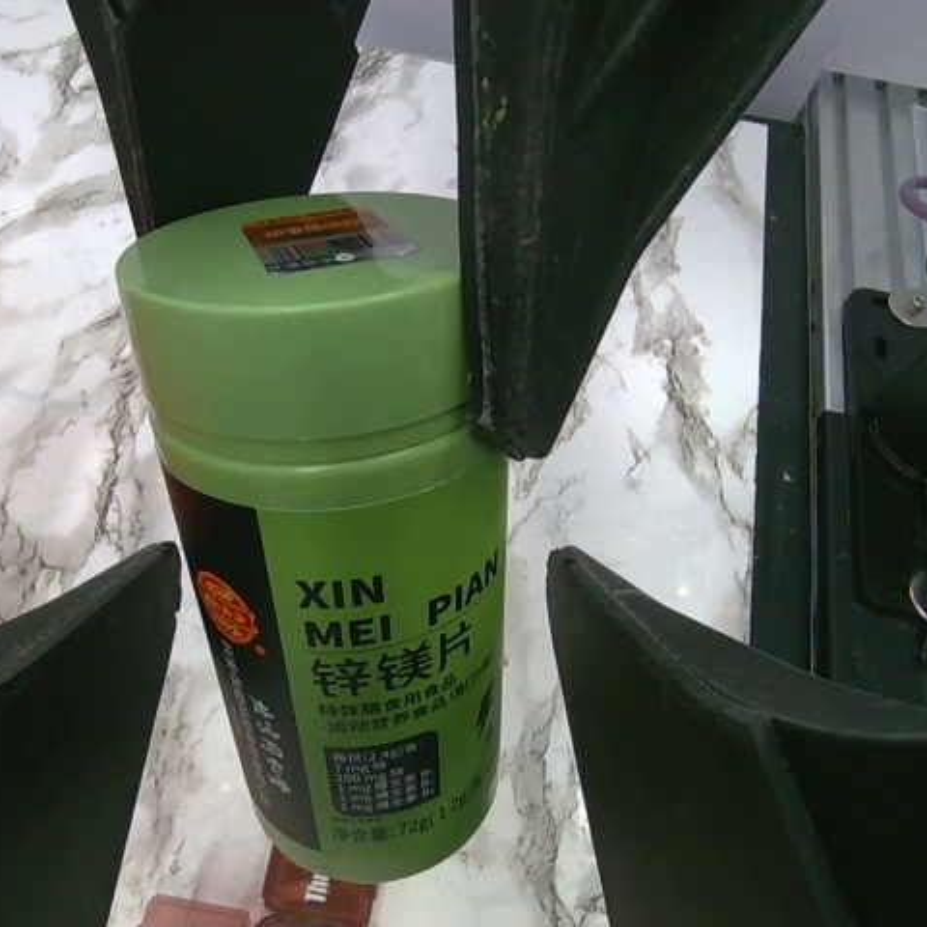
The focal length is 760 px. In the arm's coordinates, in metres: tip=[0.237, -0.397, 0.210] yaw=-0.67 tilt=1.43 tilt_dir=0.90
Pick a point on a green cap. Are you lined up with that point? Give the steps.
Green cap: at (300, 317)
Spot straight below the gripper: (361, 567)
Offset right in the image ≈ -0.005 m
Offset up in the image ≈ -0.010 m (as if seen from straight overhead; perspective puts the point's pixel above the landing spot)
Image right, in the arm's axes = (cos(yaw), sin(yaw)) = (cos(-0.67), sin(-0.67)) = (0.784, -0.621)
Image up, in the arm's axes = (-sin(yaw), cos(yaw)) = (0.621, 0.784)
Move = offset right × image right + offset up × image up = -0.005 × (0.784, -0.621) + (-0.010) × (0.621, 0.784) = (-0.010, -0.005) m
Goal = tip + move = (0.237, -0.397) + (-0.010, -0.005) = (0.227, -0.402) m
Length of the move = √((-0.010)² + (-0.005)²) = 0.011 m
Lined up (within 0.02 m)? 0.011 < 0.02, so yes
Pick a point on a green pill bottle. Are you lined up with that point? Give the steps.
Green pill bottle: at (338, 491)
Spot straight below the gripper: (361, 567)
Offset right in the image ≈ -0.001 m
Offset up in the image ≈ -0.020 m (as if seen from straight overhead; perspective puts the point's pixel above the landing spot)
Image right, in the arm's axes = (cos(yaw), sin(yaw)) = (cos(-0.67), sin(-0.67)) = (0.784, -0.621)
Image up, in the arm's axes = (-sin(yaw), cos(yaw)) = (0.621, 0.784)
Move = offset right × image right + offset up × image up = -0.001 × (0.784, -0.621) + (-0.020) × (0.621, 0.784) = (-0.013, -0.015) m
Goal = tip + move = (0.237, -0.397) + (-0.013, -0.015) = (0.224, -0.412) m
Length of the move = √((-0.013)² + (-0.015)²) = 0.01985 m
Lined up (within 0.02 m)? 0.01985 < 0.02, so yes
